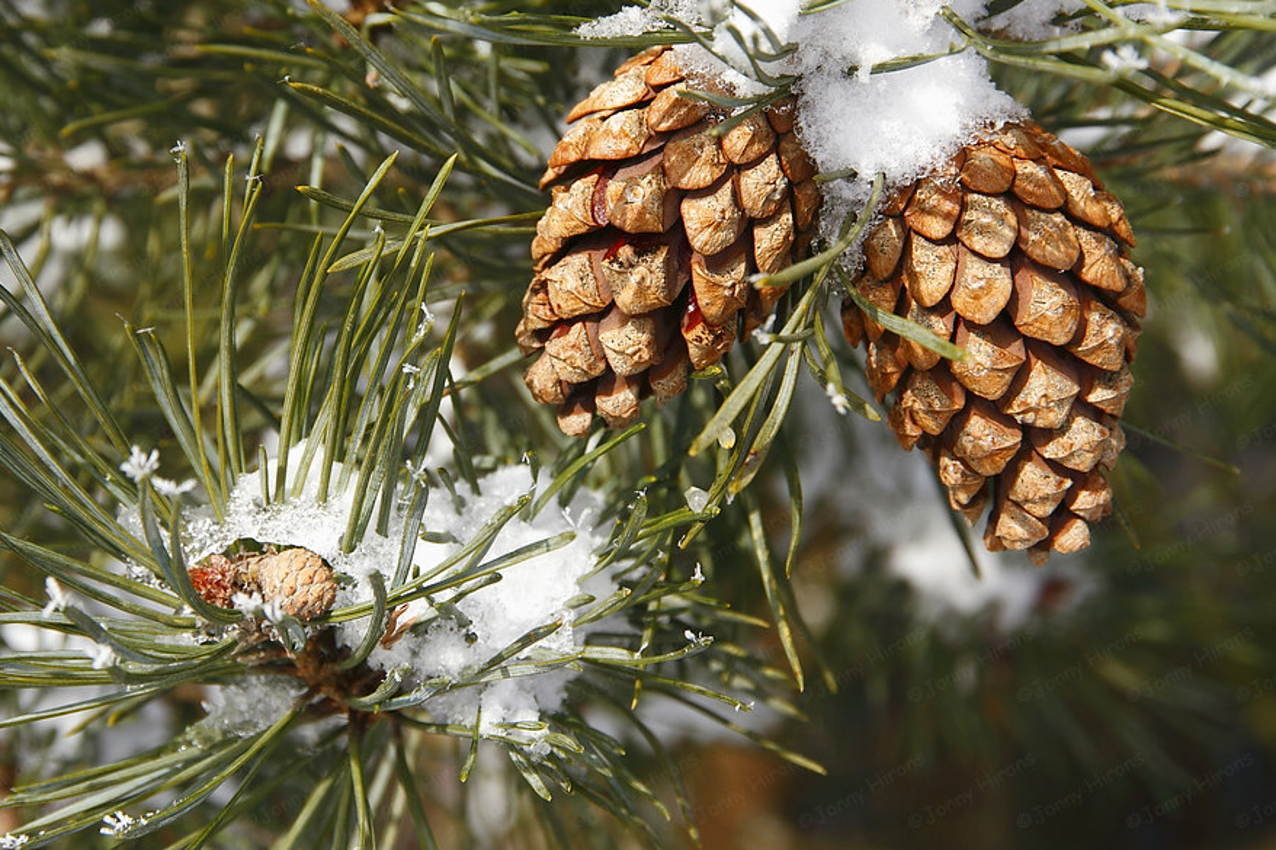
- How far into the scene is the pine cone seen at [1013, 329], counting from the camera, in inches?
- 6.1 inches.
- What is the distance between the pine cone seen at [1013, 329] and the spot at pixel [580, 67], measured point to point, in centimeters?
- 8.7 centimeters.
